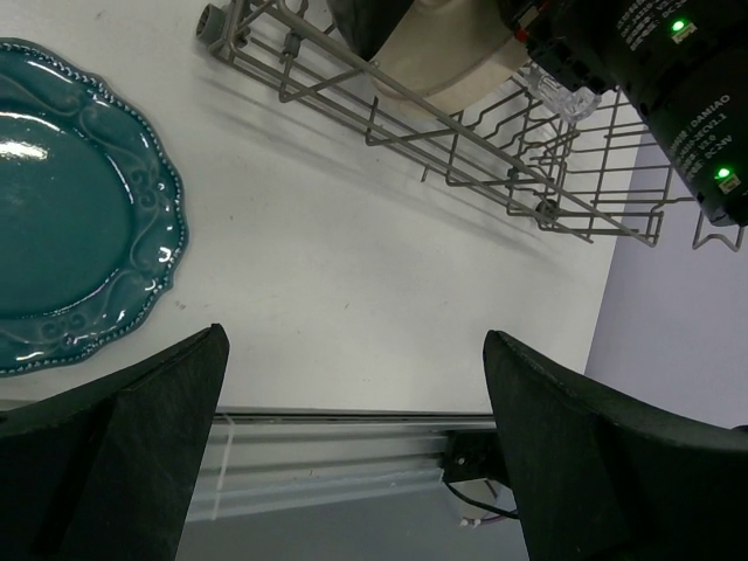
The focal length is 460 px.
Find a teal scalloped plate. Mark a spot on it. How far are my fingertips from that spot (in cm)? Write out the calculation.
Where the fingertips would meet: at (354, 338), depth ≈ 14.9 cm
Teal scalloped plate: at (95, 227), depth ≈ 31.9 cm
Forward = object depth − fingertip depth = 31.9 − 14.9 = 17.0 cm
Right of the fingertips ≈ -18.9 cm
Down from the fingertips ≈ -5.7 cm
Total distance = √(forward² + right² + down²) = √(17.0² + (-18.9)² + (-5.7)²) = 26.1 cm
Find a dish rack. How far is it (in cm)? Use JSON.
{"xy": [593, 157], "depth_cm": 72.0}
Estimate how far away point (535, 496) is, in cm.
10.3
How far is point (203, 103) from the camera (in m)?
0.357
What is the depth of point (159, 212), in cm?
33.4
